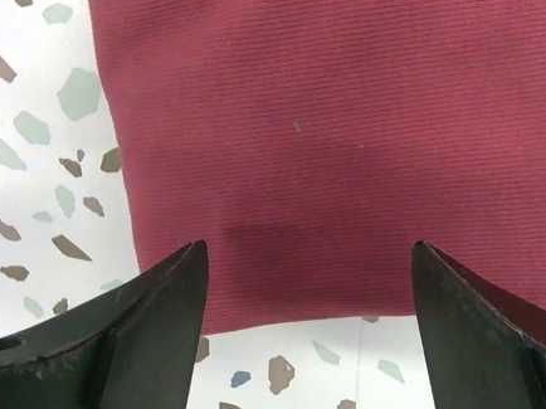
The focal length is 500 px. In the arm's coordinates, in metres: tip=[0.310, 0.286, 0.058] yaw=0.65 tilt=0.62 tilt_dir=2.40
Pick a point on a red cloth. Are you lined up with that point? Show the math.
Red cloth: pixel (351, 74)
Spot straight below the gripper: (317, 232)
Error right in the picture ~ 0.011 m
Error up in the picture ~ 0.052 m
Picture right, in the arm's axes = (cos(yaw), sin(yaw)) = (cos(0.65), sin(0.65)) = (0.796, 0.605)
Picture up, in the arm's axes = (-sin(yaw), cos(yaw)) = (-0.605, 0.796)
Move = error right * picture right + error up * picture up = 0.011 * (0.796, 0.605) + 0.052 * (-0.605, 0.796) = (-0.023, 0.048) m
Goal = tip + move = (0.310, 0.286) + (-0.023, 0.048) = (0.287, 0.334) m
Distance to move = sqrt((-0.023)**2 + 0.048**2) = 0.053 m
Lined up (within 0.02 m)? 0.053 >= 0.02, so no
